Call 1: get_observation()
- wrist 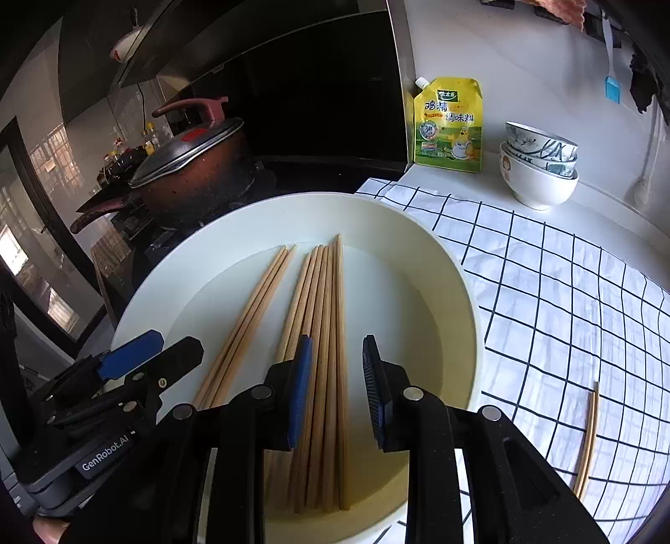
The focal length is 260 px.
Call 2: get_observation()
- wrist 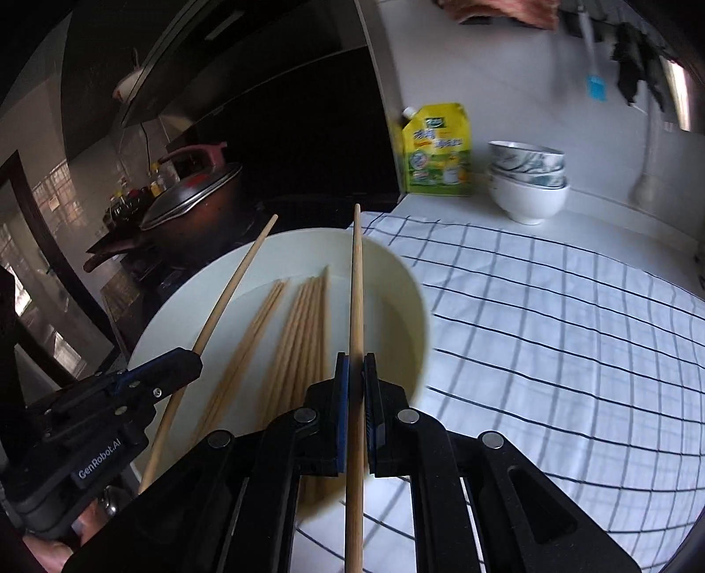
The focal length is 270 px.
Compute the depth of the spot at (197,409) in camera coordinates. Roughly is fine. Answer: 22 centimeters
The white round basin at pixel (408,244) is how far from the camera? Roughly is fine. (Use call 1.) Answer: 21 centimeters
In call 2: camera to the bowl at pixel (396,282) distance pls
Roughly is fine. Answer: 23 centimeters
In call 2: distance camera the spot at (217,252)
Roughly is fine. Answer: 36 centimeters
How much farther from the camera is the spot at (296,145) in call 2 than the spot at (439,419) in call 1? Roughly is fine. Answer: 44 centimeters
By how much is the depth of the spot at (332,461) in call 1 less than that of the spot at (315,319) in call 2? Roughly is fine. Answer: 13 centimeters
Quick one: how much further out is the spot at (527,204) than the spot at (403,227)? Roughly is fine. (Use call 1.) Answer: 10 centimeters
